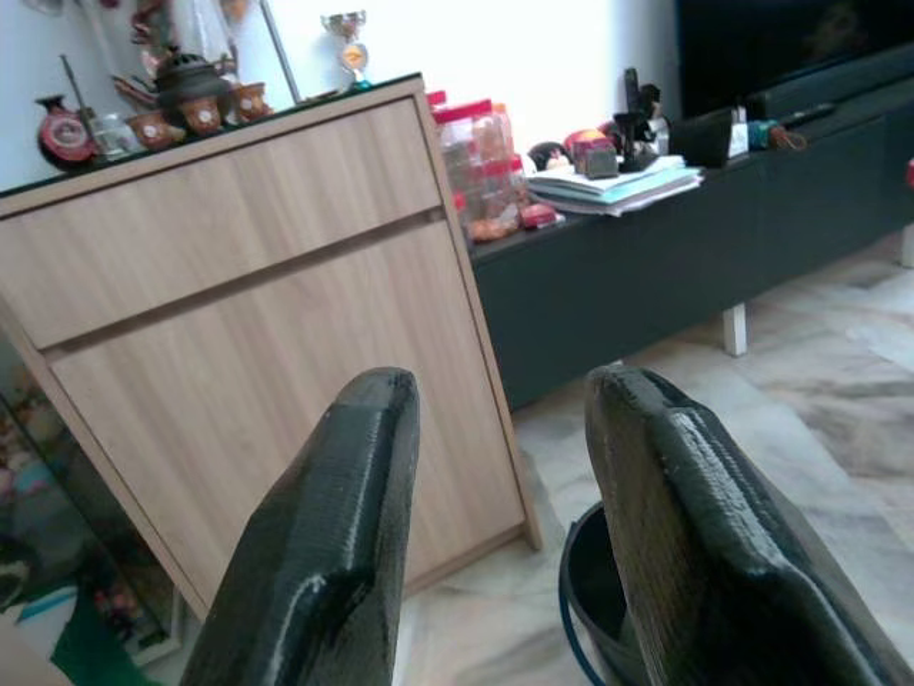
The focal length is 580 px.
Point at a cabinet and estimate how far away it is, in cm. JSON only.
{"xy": [273, 329], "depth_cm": 84.0}
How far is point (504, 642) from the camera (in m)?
1.017
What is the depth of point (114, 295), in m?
0.749
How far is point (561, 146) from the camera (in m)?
1.429
